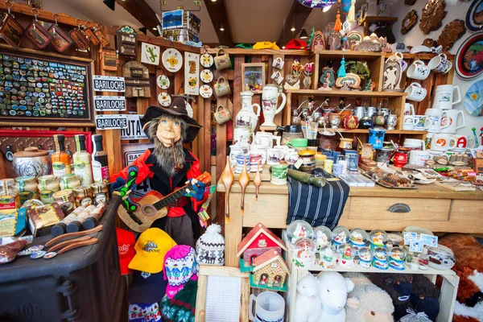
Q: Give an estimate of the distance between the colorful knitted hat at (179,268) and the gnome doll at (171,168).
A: 52 cm.
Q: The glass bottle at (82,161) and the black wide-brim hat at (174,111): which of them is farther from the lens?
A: The black wide-brim hat.
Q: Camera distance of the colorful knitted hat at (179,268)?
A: 124 cm.
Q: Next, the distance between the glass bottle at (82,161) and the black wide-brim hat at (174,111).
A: 50 cm.
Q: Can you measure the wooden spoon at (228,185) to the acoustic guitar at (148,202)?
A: 60 cm.
